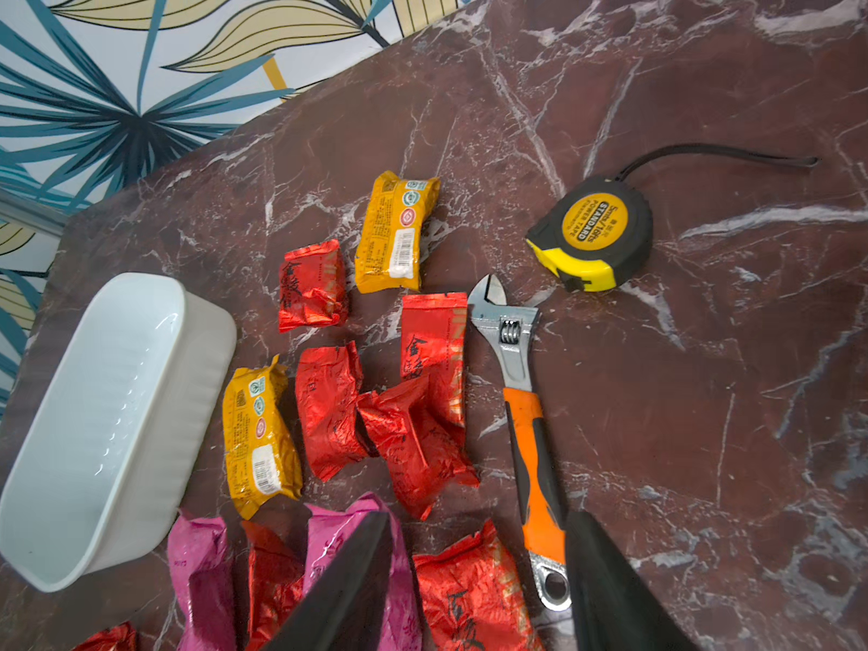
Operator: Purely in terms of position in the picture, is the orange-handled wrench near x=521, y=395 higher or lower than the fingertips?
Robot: higher
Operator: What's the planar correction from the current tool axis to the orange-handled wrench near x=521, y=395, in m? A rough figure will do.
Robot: 0.03 m right and 0.07 m down
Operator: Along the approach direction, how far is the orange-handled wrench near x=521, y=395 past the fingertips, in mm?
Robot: 139 mm
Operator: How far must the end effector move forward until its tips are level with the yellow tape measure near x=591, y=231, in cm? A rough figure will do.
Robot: 18 cm
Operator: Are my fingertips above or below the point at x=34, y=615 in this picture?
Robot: above
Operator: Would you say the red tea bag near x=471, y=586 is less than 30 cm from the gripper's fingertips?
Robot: yes
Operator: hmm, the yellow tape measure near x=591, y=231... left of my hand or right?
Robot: right
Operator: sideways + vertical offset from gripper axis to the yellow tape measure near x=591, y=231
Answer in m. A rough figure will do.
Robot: 0.07 m right and 0.03 m up
